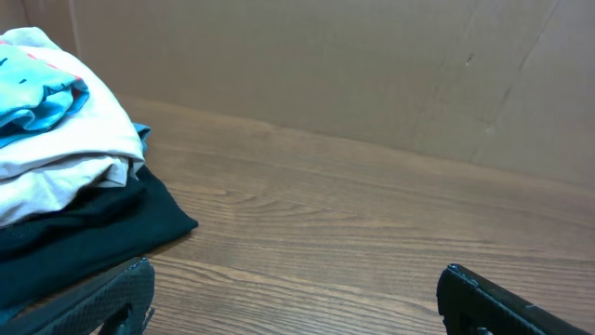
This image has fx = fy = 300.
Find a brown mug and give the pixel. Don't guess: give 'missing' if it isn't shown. missing
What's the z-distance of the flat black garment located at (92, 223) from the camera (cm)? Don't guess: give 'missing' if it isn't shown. The flat black garment located at (92, 223) has a depth from the camera of 26.1 centimeters.
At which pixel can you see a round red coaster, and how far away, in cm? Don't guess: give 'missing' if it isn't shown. missing
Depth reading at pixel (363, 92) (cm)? From where the picture was taken, pixel (363, 92) is about 58.2 centimeters away.
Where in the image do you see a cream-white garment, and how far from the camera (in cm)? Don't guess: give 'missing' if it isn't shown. (65, 159), 24.2 centimeters
